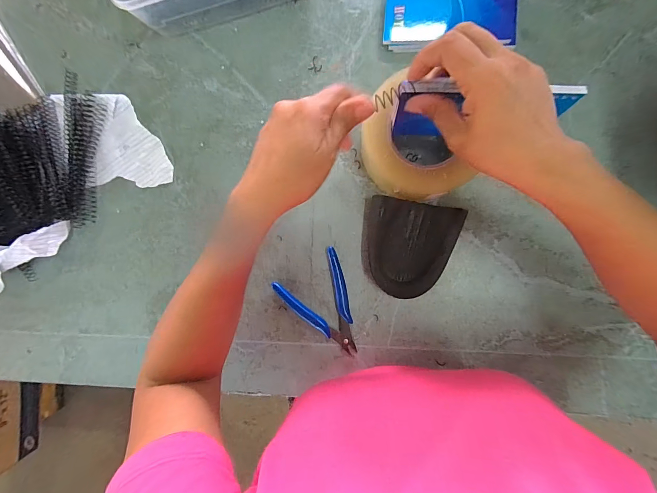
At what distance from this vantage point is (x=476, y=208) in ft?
1.191

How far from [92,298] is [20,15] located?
0.403 metres

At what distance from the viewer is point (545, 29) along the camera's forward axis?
1.178 ft

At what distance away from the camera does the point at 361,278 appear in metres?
0.374

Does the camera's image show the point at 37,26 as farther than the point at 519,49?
Yes

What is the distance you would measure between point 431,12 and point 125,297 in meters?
0.500

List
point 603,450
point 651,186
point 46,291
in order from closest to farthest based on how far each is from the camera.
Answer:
point 603,450 → point 651,186 → point 46,291

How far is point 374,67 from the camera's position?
37.2 cm

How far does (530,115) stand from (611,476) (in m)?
0.208

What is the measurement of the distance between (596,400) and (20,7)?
87.5cm

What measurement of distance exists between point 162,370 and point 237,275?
105 mm

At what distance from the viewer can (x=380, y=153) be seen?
0.326 metres

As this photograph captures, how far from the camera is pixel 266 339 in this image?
384 millimetres

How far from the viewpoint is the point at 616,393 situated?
0.353m

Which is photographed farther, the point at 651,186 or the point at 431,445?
the point at 651,186

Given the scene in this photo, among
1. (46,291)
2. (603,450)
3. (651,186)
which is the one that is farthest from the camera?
(46,291)

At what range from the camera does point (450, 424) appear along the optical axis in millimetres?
220

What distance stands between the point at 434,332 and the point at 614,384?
7.72 inches

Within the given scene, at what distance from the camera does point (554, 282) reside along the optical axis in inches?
14.08

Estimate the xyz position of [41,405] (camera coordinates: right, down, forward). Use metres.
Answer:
(-1.186, 0.656, 1.268)

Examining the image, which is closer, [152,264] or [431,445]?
[431,445]

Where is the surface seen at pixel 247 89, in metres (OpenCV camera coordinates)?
(-0.102, -0.195, 0.391)

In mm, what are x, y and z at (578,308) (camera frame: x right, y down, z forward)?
(273, 68, 355)
